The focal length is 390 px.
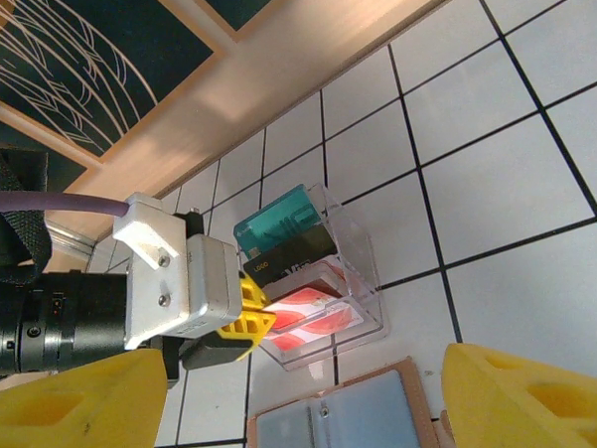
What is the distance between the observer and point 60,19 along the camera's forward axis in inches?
18.99

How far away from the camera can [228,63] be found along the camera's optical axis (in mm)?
526

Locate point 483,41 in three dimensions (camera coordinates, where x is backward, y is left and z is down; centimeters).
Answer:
(-36.4, -17.2, -17.0)

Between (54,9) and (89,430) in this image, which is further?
(54,9)

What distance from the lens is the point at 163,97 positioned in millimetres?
572

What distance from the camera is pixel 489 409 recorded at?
72 millimetres

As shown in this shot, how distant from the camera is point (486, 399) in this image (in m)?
0.073

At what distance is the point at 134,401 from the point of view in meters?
0.078

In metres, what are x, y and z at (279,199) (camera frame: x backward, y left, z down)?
(-0.339, 0.016, -0.021)

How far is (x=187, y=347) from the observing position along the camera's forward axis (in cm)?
24.1

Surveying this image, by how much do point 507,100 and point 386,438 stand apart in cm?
27.2

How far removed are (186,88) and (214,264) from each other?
0.446 meters

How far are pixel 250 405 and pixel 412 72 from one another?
0.365 meters

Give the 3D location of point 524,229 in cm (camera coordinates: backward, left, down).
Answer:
(-26.3, -15.2, 0.4)

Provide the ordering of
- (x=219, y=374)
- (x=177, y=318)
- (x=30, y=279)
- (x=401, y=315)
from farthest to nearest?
(x=219, y=374) → (x=401, y=315) → (x=30, y=279) → (x=177, y=318)

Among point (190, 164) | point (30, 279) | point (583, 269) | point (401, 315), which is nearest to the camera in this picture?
point (30, 279)

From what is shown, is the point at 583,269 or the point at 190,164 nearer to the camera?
the point at 583,269

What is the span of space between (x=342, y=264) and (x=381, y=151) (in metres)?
0.148

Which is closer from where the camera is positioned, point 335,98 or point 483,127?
point 483,127

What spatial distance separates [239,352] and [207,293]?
0.095 m

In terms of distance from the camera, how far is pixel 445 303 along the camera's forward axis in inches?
10.90

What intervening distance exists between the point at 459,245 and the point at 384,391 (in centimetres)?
11.8

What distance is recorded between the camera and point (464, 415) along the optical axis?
82mm
